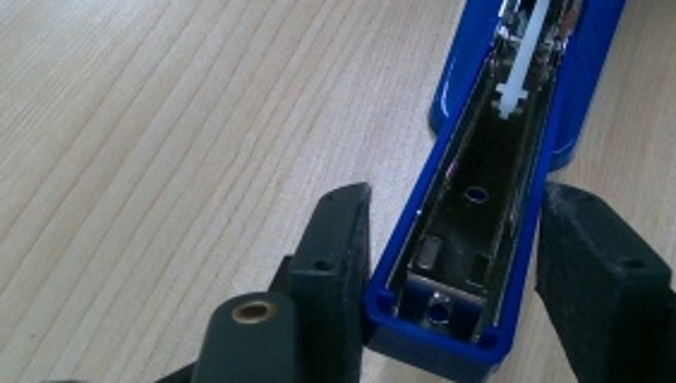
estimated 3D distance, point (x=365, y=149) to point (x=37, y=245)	10.9 cm.
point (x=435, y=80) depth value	18.3 cm.
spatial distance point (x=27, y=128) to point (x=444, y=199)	16.5 cm.
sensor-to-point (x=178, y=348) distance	15.8 cm.
